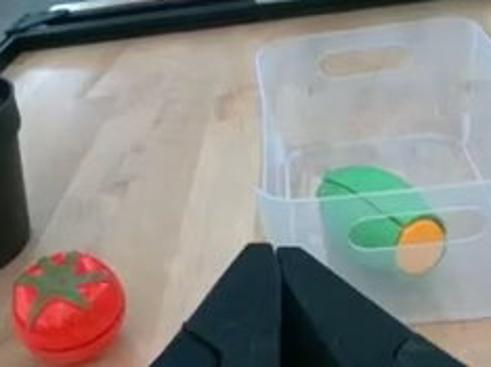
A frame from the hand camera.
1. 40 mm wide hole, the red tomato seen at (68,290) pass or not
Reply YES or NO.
NO
